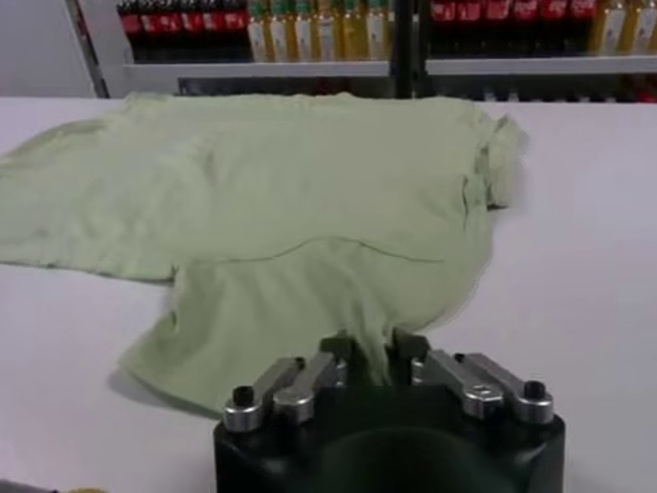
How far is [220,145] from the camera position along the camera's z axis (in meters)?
0.454

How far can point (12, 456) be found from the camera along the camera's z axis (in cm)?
20.9

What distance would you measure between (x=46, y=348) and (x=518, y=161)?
1.227 ft

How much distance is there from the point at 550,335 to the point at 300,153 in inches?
11.13

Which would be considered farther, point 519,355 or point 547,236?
point 547,236

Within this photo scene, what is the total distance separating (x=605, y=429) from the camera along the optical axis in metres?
0.187

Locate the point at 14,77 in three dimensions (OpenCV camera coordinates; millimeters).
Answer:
(-1645, -888, 2462)

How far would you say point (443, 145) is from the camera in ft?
1.361

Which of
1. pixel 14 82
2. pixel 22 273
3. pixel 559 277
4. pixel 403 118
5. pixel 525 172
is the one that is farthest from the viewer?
pixel 14 82

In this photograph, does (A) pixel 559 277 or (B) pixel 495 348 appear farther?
(A) pixel 559 277

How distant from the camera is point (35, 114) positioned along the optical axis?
1.897ft

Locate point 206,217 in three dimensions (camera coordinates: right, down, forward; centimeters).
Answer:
(-9.4, -2.2, 35.4)

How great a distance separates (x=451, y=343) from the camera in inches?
9.25

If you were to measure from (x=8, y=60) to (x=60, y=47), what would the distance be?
1.172 ft

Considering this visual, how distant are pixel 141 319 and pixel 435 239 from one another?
195 mm

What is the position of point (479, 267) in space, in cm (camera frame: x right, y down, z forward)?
(9.7, 1.3, 27.9)

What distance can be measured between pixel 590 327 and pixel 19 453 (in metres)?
0.288

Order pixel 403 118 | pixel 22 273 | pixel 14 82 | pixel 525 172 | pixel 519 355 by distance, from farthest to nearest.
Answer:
1. pixel 14 82
2. pixel 403 118
3. pixel 525 172
4. pixel 22 273
5. pixel 519 355

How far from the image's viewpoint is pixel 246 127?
483 millimetres

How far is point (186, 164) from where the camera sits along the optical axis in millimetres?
423

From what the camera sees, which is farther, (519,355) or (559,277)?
(559,277)

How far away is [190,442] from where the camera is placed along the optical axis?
0.205 meters

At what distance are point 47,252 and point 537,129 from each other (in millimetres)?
437
